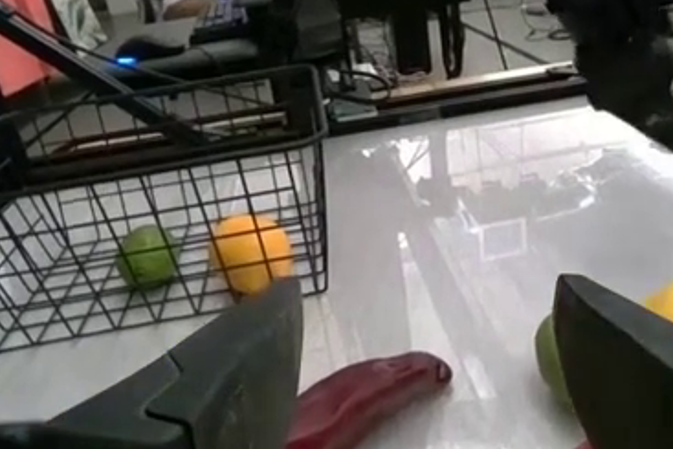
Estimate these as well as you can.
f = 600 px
Measured along the approach axis, the fingertips are short of the long dark red pepper by 0.137m.
The horizontal and vertical correction to target the long dark red pepper is 0.019m left and 0.131m down.
